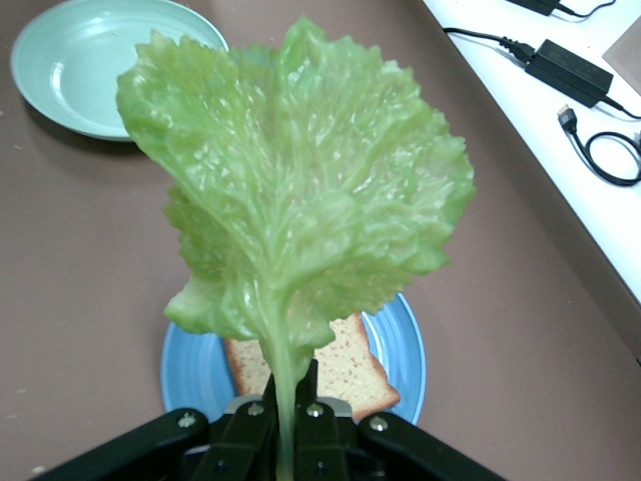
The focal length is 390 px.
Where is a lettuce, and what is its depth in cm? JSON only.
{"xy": [300, 180], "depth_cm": 11.8}
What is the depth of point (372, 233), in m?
0.120
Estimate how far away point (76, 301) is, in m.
0.312
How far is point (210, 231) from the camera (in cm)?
12.6
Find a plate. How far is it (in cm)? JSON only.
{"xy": [194, 376], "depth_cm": 29.0}
